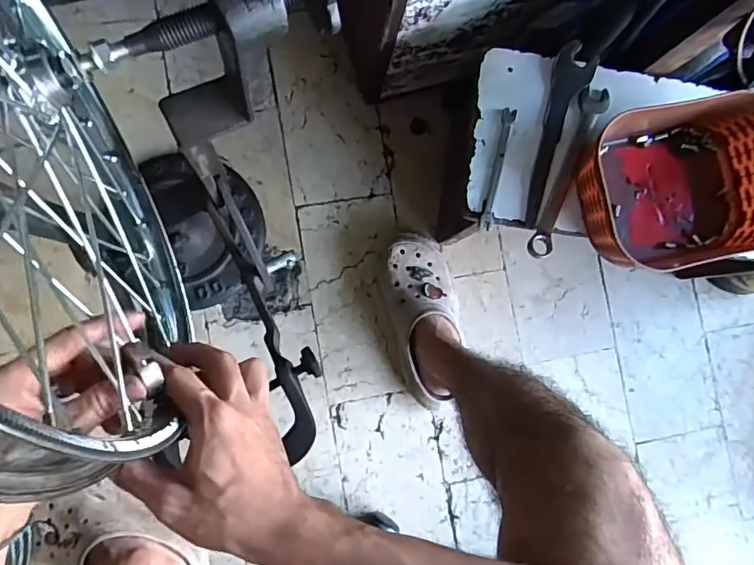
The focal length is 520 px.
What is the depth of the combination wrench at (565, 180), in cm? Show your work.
Edges: (597, 90), (539, 258)
True size parallel to the image plane ≈ 19.6 cm
Size in the image = sqrt((597 - 539)^2 + (258 - 90)^2) = 178 px
Distance from the camera = focal length * true size / size in the image = 520 * 19.6 / 178 = 57.3 cm
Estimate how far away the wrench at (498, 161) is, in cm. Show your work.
Edges: (509, 108), (485, 230)
True size parallel to the image plane ≈ 13.4 cm
Size in the image = sqrt((509 - 485)^2 + (230 - 108)^2) = 124 px
Distance from the camera = focal length * true size / size in the image = 520 * 13.4 / 124 = 56.2 cm
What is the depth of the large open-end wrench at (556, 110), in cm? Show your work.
Edges: (589, 60), (525, 225)
True size parallel to the image plane ≈ 19.4 cm
Size in the image = sqrt((589 - 525)^2 + (225 - 60)^2) = 177 px
Distance from the camera = focal length * true size / size in the image = 520 * 19.4 / 177 = 57.0 cm
